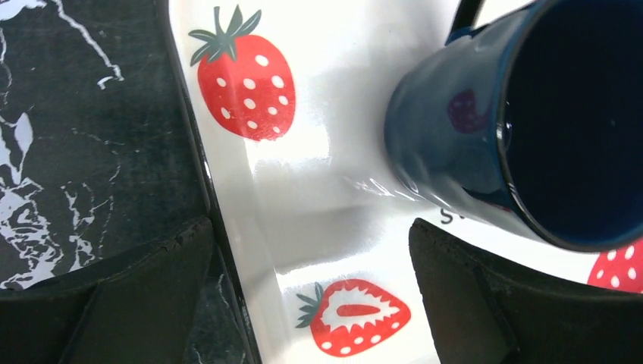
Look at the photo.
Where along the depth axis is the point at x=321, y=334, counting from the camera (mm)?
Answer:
180 mm
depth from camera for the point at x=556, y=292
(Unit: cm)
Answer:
6.6 cm
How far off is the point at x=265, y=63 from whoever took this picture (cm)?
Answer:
15.7 cm
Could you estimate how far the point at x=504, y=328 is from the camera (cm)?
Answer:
7.5 cm
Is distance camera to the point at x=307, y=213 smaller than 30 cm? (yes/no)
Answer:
Yes
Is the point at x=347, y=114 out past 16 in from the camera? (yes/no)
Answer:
No
